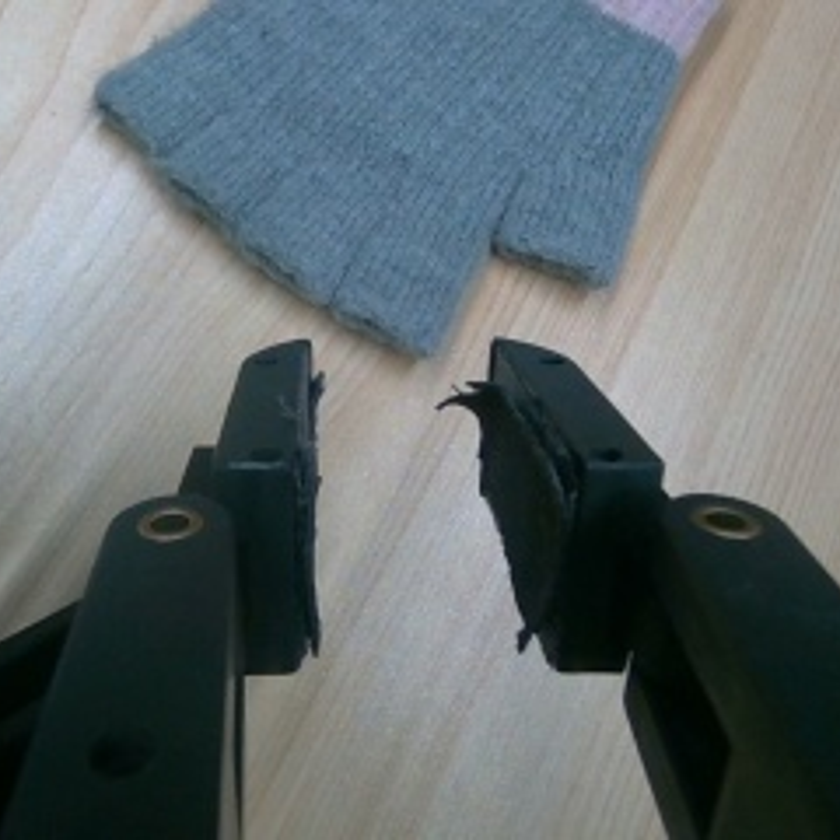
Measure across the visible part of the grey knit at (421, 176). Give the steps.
True span ~ 10.9 cm
Edges: (166, 176), (642, 176)
Span in the image = 642 - 166 = 476 px
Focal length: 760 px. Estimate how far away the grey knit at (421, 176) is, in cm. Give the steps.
Distance = focal length * true span / span in the image = 760 * 10.9 / 476 = 17.4 cm
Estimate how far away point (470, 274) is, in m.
0.165
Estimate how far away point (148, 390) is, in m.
0.153
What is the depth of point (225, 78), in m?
0.168
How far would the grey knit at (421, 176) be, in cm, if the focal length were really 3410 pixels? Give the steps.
Distance = focal length * true span / span in the image = 3410 * 10.9 / 476 = 78.1 cm
